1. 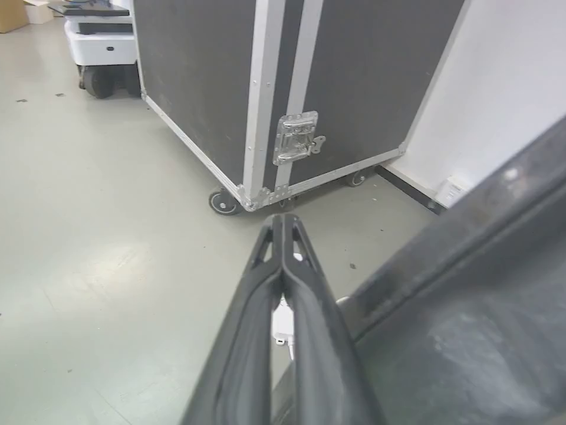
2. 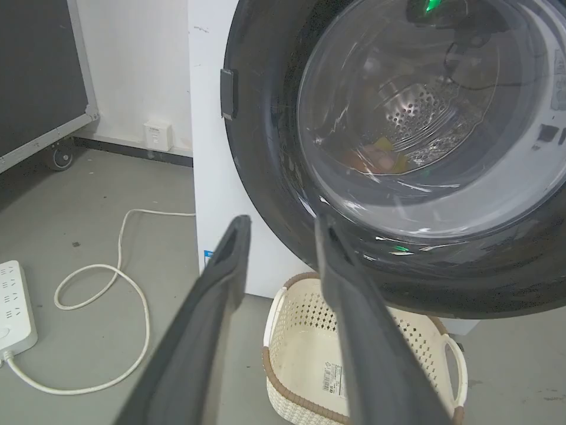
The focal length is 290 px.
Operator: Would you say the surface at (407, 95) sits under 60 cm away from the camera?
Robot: Yes.
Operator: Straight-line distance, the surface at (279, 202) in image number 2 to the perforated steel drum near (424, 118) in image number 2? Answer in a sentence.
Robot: distance from the surface at (279, 202) in image number 2 to the perforated steel drum near (424, 118) in image number 2 is roughly 25.2 cm
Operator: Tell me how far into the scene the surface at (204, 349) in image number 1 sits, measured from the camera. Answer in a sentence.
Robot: The distance between the lens and the surface at (204, 349) in image number 1 is 64.2 cm.
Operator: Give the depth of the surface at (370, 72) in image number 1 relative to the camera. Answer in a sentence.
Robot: The distance from the camera to the surface at (370, 72) in image number 1 is 75.3 cm.
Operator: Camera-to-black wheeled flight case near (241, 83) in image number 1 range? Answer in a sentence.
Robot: The estimated depth of the black wheeled flight case near (241, 83) in image number 1 from the camera is 61.6 cm.
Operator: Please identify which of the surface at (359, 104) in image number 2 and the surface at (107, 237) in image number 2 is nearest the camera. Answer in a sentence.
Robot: Of the surface at (107, 237) in image number 2 and the surface at (359, 104) in image number 2, the one nearer the lens is the surface at (359, 104) in image number 2.
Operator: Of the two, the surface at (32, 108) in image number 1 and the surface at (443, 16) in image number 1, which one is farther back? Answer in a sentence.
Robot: Given the surface at (32, 108) in image number 1 and the surface at (443, 16) in image number 1, the farther one from the lens is the surface at (32, 108) in image number 1.
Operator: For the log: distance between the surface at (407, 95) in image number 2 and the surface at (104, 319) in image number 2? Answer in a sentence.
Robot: The segment joining the surface at (407, 95) in image number 2 and the surface at (104, 319) in image number 2 has a length of 71.3 cm.
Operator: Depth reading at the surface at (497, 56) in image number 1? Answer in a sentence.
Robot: Seen from the camera, the surface at (497, 56) in image number 1 lies at a depth of 80.6 cm.
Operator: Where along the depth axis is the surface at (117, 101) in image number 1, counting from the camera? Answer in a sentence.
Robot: The depth of the surface at (117, 101) in image number 1 is 150.6 cm.
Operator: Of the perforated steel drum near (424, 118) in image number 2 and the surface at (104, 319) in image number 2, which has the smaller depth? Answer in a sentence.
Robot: From the camera's viewpoint, the closer of the perforated steel drum near (424, 118) in image number 2 and the surface at (104, 319) in image number 2 is the perforated steel drum near (424, 118) in image number 2.
